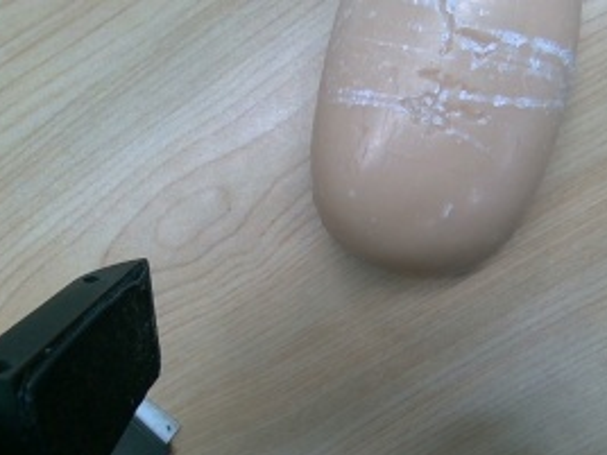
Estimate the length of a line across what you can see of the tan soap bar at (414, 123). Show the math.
Real size ≈ 5.6 cm
Edge pixels: (315, 108), (550, 144)
Size in the image = √((550 - 315)² + (144 - 108)²) = 238 px
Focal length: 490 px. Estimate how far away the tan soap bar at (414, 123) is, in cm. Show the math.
Distance = focal length · real size / size in the image = 490 · 5.6 / 238 = 11.5 cm
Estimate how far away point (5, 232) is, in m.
0.149
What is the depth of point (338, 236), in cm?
12.4
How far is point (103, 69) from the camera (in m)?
0.141
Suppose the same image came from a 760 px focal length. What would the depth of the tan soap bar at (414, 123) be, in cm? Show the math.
Distance = focal length · real size / size in the image = 760 · 5.6 / 238 = 17.9 cm
